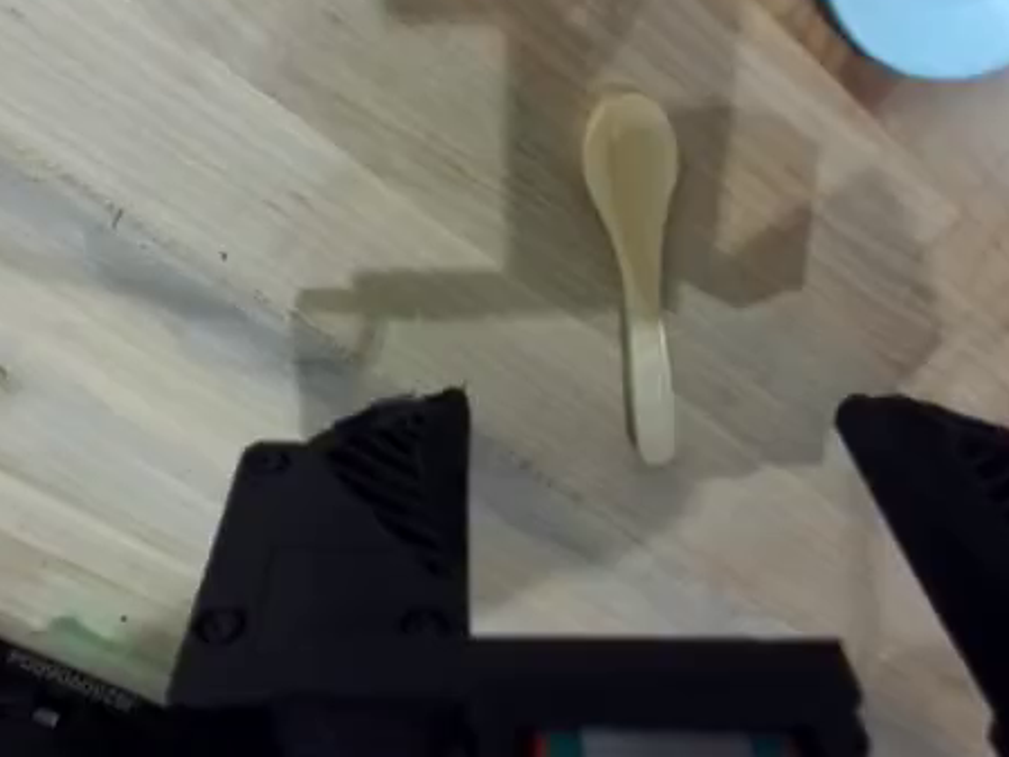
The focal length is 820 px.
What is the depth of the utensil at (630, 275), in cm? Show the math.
Actual size: about 10.3 cm
Edges: (630, 90), (630, 436)
Apparent size = 436 - 90 = 346 px
Distance from the camera = focal length * actual size / apparent size = 820 * 10.3 / 346 = 24.4 cm
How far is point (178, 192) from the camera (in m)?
0.212
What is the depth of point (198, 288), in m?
0.223
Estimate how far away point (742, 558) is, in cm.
28.1
